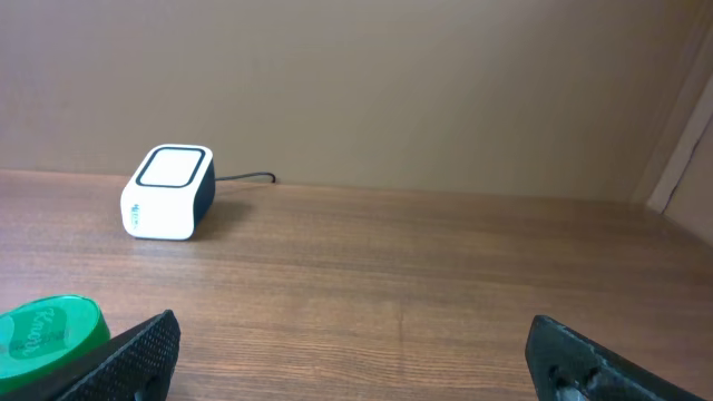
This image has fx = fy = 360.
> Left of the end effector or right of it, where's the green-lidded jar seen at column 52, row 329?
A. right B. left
B.
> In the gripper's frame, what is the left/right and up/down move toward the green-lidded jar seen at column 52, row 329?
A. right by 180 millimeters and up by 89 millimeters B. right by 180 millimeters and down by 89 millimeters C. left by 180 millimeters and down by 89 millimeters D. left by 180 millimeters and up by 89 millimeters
C.
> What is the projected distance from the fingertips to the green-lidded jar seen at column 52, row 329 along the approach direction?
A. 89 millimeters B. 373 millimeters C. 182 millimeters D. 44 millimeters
A.
